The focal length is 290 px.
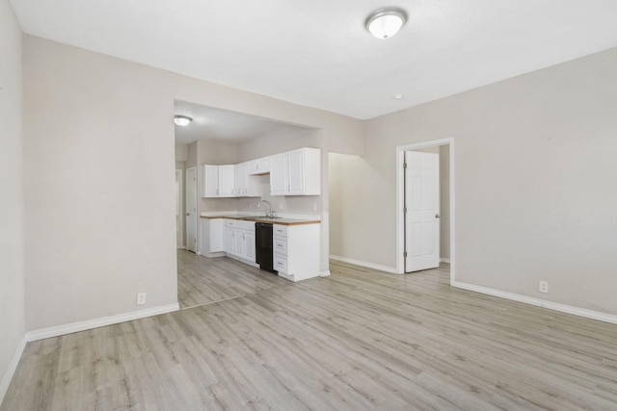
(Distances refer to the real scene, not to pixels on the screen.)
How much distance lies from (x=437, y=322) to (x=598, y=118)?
106 inches

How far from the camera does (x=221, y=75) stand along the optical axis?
3.45 meters

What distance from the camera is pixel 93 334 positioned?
2.75 m

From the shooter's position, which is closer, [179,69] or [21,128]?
[21,128]

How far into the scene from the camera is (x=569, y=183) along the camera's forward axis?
3.21 m

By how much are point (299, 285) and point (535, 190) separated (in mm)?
3267

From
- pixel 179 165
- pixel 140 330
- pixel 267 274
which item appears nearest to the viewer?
pixel 140 330

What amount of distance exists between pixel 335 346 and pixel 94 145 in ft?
9.84

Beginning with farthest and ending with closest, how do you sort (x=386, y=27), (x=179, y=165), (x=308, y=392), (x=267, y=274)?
(x=179, y=165) > (x=267, y=274) > (x=386, y=27) > (x=308, y=392)

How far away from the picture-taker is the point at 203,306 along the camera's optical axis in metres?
3.48

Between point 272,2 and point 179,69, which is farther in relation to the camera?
point 179,69

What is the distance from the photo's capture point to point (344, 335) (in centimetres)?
272

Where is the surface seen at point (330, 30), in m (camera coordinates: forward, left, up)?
(2.57, -0.19, 1.55)

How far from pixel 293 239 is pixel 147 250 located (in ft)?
6.78

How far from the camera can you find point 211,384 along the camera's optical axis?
2.01 metres

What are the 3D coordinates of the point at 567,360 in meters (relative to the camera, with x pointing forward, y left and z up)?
(2.27, -2.01, -1.21)

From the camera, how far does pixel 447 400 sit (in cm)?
183

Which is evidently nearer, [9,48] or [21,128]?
[9,48]

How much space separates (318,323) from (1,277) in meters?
2.48

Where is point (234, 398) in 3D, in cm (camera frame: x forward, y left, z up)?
(187, 47, -123)

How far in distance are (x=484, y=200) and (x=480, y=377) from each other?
251 centimetres

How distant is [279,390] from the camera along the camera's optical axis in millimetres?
1943

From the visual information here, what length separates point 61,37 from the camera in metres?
2.67
